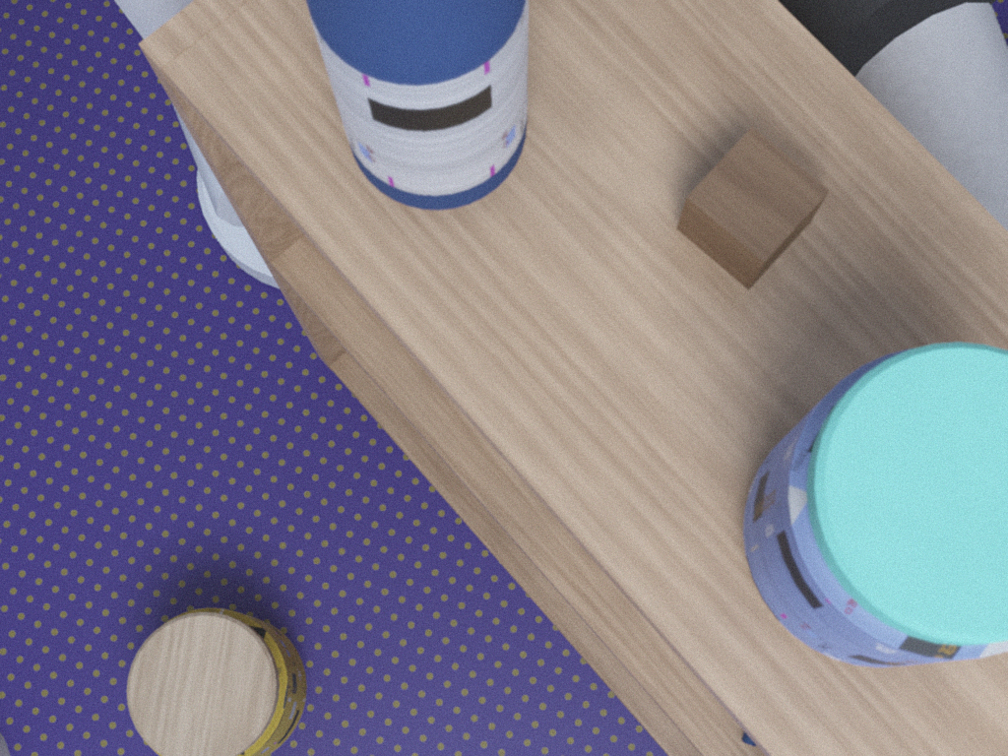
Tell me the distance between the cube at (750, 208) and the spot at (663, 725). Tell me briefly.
Estimated: 50.5 cm.
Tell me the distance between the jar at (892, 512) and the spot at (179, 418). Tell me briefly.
Estimated: 65.6 cm.
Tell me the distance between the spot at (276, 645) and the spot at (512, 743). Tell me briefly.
Estimated: 16.4 cm.
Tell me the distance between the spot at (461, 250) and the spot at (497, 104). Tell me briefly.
Estimated: 7.2 cm.
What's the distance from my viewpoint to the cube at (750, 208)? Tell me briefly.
I'd say 45.4 cm.
